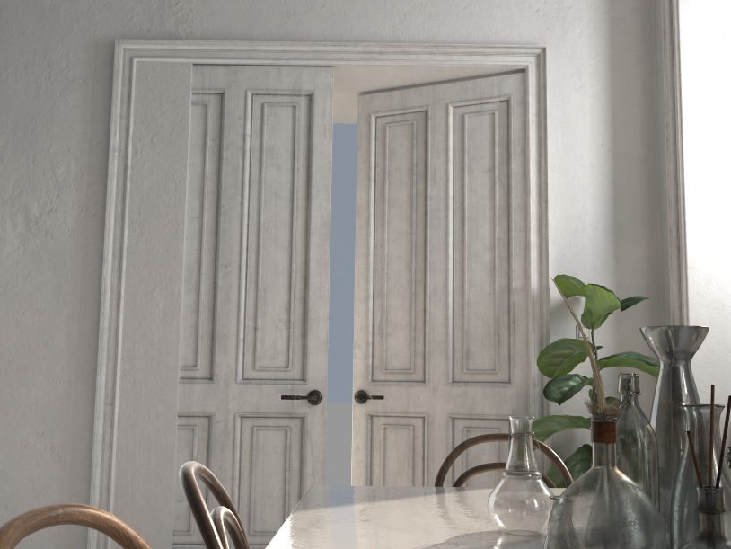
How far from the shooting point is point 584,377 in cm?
379

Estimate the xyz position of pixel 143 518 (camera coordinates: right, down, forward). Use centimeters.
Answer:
(-115, 126, 415)

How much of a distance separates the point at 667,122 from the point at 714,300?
96 cm

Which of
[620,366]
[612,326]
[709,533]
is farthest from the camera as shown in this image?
[612,326]

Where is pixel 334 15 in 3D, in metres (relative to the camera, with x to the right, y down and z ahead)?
(-0.17, -1.45, 4.50)

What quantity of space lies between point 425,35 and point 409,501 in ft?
10.5

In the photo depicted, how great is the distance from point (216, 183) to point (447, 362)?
1.61m

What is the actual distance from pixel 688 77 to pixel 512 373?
69.6 inches

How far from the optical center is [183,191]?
438cm

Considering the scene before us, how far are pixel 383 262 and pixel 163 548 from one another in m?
1.95

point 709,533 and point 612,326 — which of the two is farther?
point 612,326

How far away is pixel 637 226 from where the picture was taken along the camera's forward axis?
4.29 metres

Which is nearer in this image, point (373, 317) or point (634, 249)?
point (634, 249)

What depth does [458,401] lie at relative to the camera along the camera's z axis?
4349mm

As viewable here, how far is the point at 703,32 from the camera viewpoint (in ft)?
13.3

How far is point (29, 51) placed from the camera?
4508 mm

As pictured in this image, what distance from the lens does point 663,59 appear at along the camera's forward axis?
4.15 meters

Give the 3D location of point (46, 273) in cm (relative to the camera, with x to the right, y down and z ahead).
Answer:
(-171, 0, 434)

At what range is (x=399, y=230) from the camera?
4.66m

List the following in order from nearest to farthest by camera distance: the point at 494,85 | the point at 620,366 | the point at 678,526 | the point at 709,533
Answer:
the point at 709,533, the point at 678,526, the point at 620,366, the point at 494,85

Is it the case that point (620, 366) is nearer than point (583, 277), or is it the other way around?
point (620, 366)

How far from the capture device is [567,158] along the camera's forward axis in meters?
4.35

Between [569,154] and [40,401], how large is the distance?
3126 millimetres
